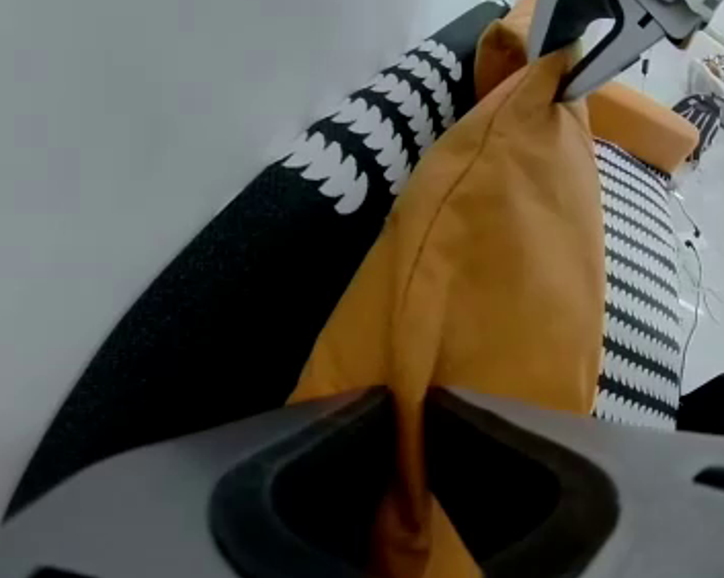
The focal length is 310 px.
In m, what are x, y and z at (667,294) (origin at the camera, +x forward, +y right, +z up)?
(0.484, 0.650, -0.037)

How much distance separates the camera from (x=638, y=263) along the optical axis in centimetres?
50.5

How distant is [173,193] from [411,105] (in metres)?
0.25

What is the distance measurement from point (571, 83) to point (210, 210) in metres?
0.30

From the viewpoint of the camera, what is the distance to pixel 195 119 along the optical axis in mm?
169

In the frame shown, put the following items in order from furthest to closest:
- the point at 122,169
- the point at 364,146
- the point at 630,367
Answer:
the point at 630,367
the point at 364,146
the point at 122,169

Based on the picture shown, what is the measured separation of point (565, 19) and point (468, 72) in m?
0.23

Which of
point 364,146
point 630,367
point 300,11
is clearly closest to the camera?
point 300,11

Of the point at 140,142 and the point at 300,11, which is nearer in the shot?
the point at 140,142

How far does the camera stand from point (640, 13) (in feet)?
0.36

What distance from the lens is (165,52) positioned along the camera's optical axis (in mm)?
126

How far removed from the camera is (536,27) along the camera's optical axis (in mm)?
172

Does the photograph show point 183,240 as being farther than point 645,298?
No

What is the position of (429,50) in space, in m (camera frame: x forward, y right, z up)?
(0.336, 0.086, 0.324)

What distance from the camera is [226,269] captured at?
0.21 m

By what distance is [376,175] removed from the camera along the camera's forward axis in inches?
10.65

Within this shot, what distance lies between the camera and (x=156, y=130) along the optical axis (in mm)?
152

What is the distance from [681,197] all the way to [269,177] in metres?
2.07

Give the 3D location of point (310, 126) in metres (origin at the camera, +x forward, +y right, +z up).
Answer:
(0.257, -0.050, 0.147)

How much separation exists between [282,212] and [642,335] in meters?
0.64

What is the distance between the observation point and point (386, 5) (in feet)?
0.83

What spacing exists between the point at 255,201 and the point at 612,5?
1.052ft

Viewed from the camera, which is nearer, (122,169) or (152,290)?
(122,169)
